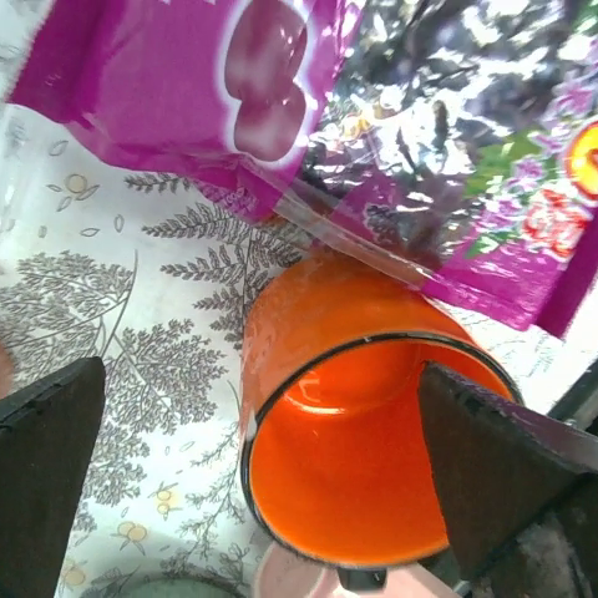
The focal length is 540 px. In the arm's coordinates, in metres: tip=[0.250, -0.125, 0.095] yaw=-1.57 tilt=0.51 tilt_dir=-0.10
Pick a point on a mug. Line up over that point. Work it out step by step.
Mug: at (345, 333)
Where the gripper would land: (249, 279)
Error right in the picture ≈ 0.024 m
Error up in the picture ≈ 0.011 m, after correcting for the viewing angle (in raw pixels, the point is below the landing spot)
Picture right, in the arm's axes = (cos(yaw), sin(yaw)) = (cos(-1.57), sin(-1.57)) = (0.001, -1.000)
Picture up, in the arm's axes = (-sin(yaw), cos(yaw)) = (1.000, 0.001)
Move = error right × picture right + error up × picture up = 0.024 × (0.001, -1.000) + 0.011 × (1.000, 0.001) = (0.011, -0.024) m
Target = tip + move = (0.250, -0.125) + (0.011, -0.024) = (0.261, -0.149) m
Length of the move = √(0.011² + (-0.024)²) = 0.026 m
Lined up before moving (within 0.02 m)? 0.026 ≥ 0.02, so no
